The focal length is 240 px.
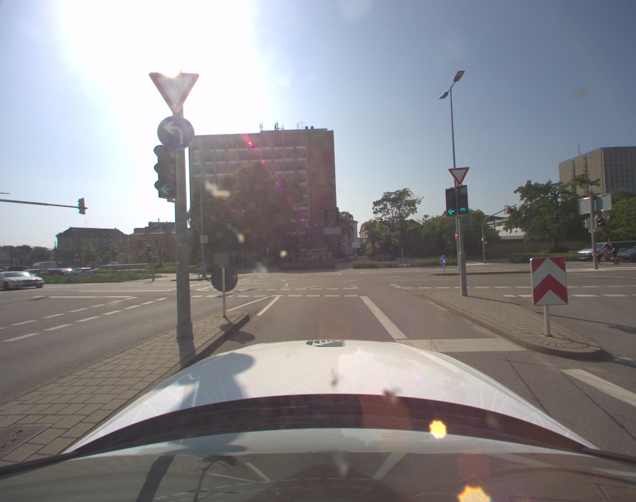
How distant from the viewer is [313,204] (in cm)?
7006

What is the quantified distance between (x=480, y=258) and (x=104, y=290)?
1602 inches

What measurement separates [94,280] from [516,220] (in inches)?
2260

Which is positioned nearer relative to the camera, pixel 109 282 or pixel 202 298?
pixel 202 298

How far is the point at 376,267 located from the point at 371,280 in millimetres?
17183

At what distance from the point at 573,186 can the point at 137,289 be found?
2110 inches

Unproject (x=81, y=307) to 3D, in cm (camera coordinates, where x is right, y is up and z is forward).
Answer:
(-862, -206, 851)

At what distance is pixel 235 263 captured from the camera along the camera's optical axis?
2173 inches

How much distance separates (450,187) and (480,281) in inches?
242

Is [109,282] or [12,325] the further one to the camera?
[109,282]

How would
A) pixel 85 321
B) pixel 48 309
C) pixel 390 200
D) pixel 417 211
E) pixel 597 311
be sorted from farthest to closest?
pixel 417 211 > pixel 390 200 > pixel 48 309 > pixel 85 321 > pixel 597 311

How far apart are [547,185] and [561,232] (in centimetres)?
715

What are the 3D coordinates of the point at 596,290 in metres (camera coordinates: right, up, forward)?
(8.70, -1.28, 7.56)

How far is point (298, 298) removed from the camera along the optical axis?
811cm

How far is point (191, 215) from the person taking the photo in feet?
137

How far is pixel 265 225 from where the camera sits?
1671 inches

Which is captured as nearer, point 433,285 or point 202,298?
point 202,298

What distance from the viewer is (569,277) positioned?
1102 cm

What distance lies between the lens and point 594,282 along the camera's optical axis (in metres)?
9.15

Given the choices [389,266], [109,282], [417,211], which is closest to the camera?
[109,282]

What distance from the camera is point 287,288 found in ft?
36.5

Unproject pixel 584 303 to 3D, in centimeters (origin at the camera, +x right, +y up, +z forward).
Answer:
(674, -137, 613)

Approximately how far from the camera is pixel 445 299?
6.54 metres
